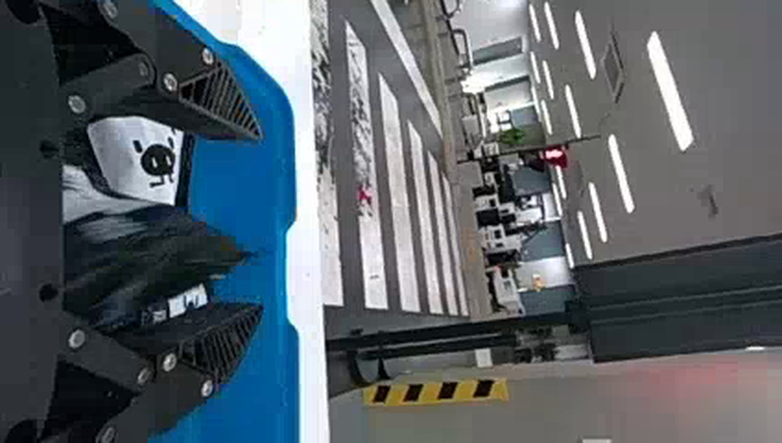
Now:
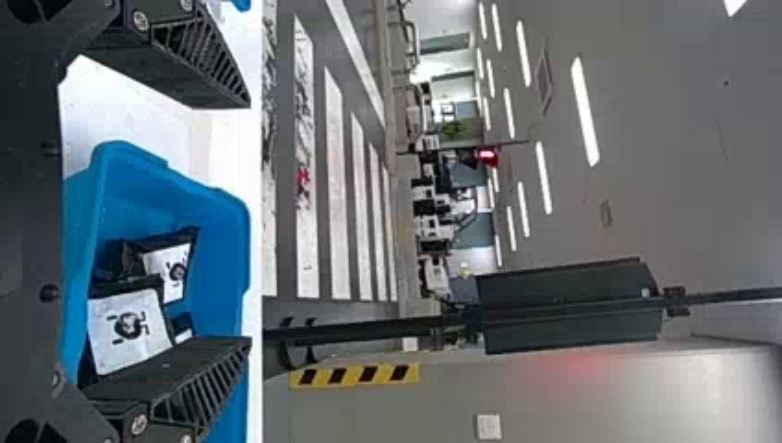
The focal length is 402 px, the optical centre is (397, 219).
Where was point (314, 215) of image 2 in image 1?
[377, 222]
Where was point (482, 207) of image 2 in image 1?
[549, 215]
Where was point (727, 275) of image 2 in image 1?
out of view
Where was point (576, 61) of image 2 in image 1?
[652, 36]
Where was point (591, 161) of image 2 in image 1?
[681, 145]
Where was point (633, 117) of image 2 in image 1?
[736, 83]
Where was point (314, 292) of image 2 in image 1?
[382, 303]
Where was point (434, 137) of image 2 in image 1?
[493, 144]
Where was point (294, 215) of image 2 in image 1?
[356, 222]
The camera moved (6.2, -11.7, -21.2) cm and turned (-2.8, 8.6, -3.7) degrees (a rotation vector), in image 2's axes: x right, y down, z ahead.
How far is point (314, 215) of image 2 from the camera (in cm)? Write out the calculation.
Same point in image 1: (377, 222)
Lens distortion: small
Corrected for the turn = (377, 222) rotated by (2.8, -8.6, 3.7) degrees = (316, 199)
Parallax in y = 199 - 215 = -16 px
Pixels from centre = 199 - 219 = -20 px
Depth = (focal length * move down - pixels from centre * move ahead) / parallax = (402 * (-11.7) - (-20) * (-21.2)) / (-16) = (-4703.4 - 424) / (-16) = -5127.4 / (-16) = 320.5 cm
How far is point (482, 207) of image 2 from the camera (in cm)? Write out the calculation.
Same point in image 1: (549, 215)
Lens distortion: small
Corrected for the turn = (549, 215) rotated by (2.8, -8.6, 3.7) degrees = (484, 203)
Parallax in y = 203 - 207 = -4 px, too small to triangulate
Depth ~ 941.8 cm
